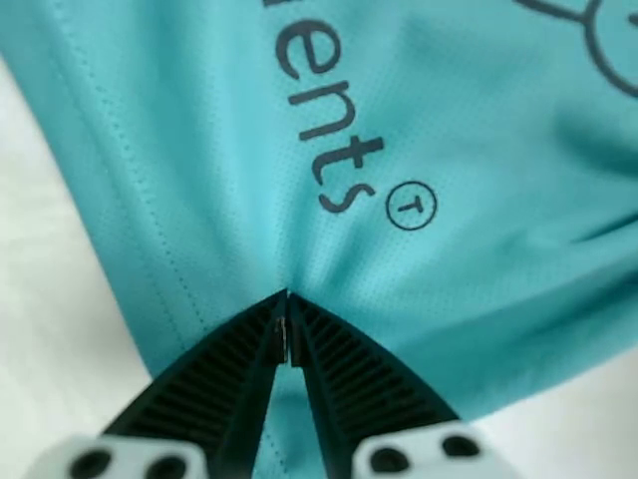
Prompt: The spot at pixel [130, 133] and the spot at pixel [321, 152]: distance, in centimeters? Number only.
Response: 4.8

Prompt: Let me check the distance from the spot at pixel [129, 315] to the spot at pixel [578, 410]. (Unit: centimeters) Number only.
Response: 14.2

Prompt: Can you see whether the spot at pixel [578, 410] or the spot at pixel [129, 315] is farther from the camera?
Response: spot at pixel [578, 410]

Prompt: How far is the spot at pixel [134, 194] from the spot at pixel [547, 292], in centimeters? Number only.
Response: 11.6

